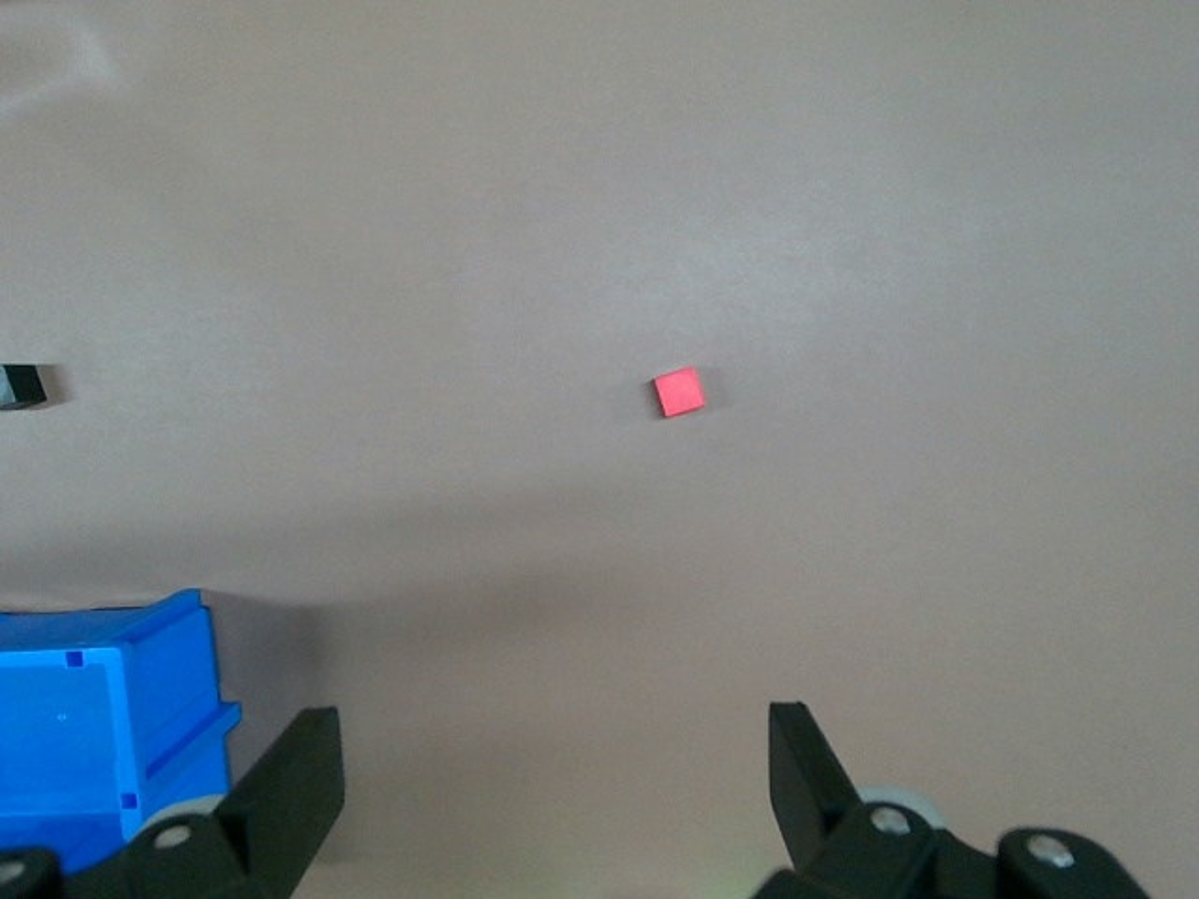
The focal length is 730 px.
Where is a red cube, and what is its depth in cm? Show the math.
Location: (677, 392)
Opposite edges: (657, 399), (702, 384)
Span in the image = √((702 − 657)² + (399 − 384)²) = 47 px
True span ≈ 4.0 cm
Distance = focal length × true span ÷ span in the image = 730 × 4.0 ÷ 47 = 62.1 cm
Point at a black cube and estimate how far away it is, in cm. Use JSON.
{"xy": [23, 386], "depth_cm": 66.2}
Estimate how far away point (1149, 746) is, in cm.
67.6
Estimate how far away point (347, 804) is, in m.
0.717
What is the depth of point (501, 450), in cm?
67.1
